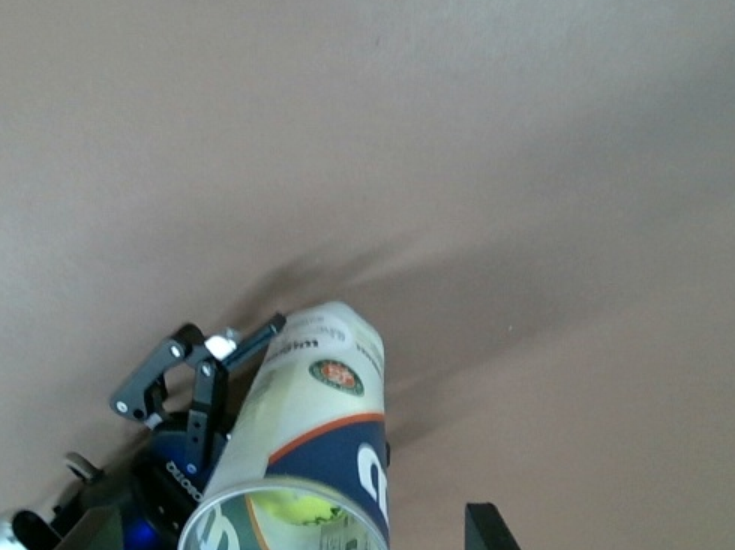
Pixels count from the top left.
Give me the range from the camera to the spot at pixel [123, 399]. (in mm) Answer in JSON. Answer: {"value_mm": 311}
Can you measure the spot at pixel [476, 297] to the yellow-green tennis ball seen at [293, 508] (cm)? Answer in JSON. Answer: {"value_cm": 19.4}
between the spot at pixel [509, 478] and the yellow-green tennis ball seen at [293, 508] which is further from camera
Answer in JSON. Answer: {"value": "spot at pixel [509, 478]"}
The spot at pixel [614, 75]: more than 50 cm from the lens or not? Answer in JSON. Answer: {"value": false}
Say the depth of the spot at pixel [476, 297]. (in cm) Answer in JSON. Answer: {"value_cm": 39.3}
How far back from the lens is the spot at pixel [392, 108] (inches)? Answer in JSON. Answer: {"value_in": 14.2}
